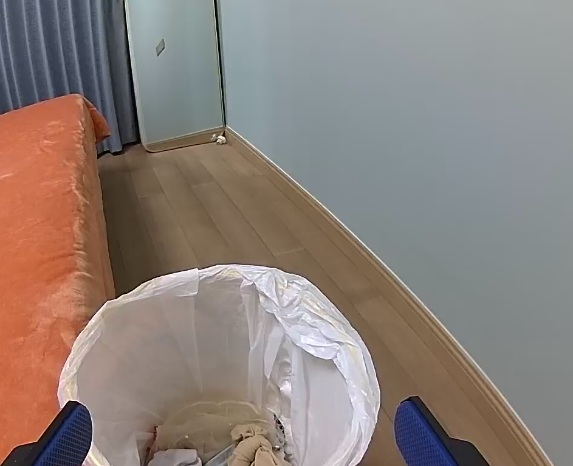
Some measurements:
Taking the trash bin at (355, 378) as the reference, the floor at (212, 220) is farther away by 1.14 metres.
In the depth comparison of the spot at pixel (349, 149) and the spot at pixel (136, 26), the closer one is the spot at pixel (349, 149).
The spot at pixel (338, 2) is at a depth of 1.04 metres.
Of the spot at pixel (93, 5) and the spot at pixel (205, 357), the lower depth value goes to the spot at pixel (205, 357).
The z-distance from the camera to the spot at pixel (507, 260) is 0.75 metres.
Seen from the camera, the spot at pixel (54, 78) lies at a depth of 1.61 metres.
